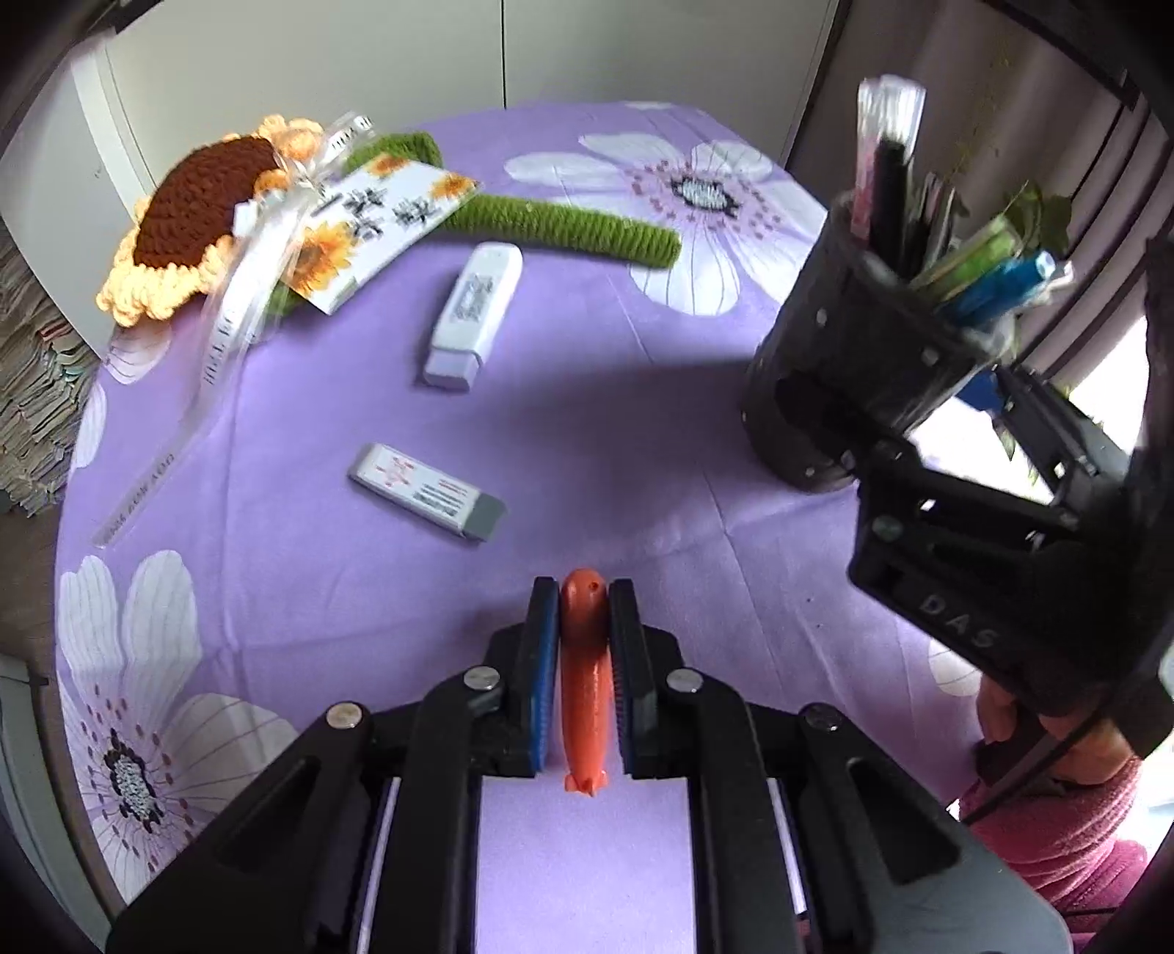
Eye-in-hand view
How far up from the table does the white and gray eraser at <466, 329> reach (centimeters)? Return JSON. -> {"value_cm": 1.8}
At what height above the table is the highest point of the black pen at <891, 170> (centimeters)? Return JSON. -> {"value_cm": 12.6}
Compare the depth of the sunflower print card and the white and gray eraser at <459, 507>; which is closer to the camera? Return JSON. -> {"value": "white and gray eraser"}
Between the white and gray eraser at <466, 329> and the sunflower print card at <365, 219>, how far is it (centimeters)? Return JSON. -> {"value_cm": 10.0}
